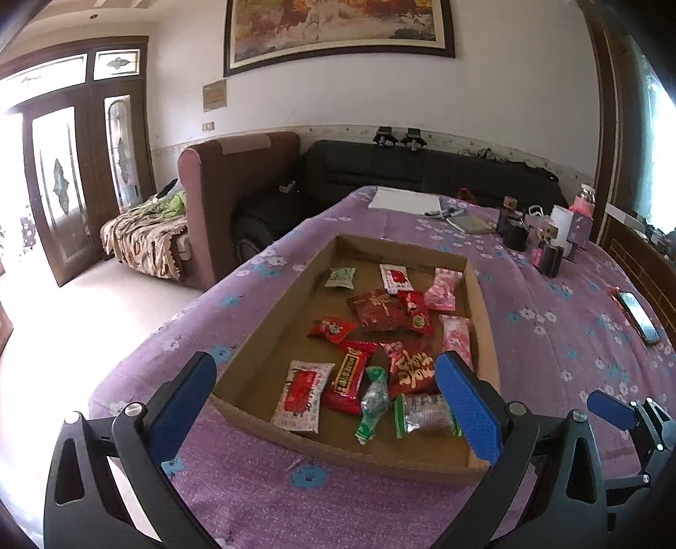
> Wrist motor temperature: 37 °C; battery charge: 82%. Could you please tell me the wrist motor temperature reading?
37 °C
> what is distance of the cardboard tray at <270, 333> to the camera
23.9 centimeters
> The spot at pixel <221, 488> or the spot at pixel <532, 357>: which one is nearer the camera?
The spot at pixel <221, 488>
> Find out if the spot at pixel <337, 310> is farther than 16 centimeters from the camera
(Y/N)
Y
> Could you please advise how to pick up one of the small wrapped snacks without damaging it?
Grip it gently, without crushing it.
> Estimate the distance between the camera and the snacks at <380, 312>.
25.9 centimeters
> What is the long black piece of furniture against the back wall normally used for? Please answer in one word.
Sitting
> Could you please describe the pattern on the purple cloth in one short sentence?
It has a pattern of white and blue flowers.
